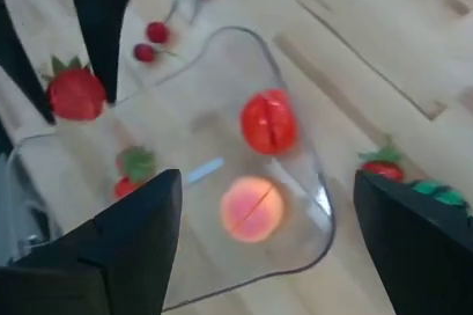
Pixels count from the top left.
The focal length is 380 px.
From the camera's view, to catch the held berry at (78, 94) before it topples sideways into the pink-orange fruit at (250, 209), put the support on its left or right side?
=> right
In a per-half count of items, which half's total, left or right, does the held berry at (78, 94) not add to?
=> right
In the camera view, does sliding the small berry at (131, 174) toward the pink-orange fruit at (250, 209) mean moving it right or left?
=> right
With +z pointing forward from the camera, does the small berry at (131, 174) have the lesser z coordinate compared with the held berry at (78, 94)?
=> no
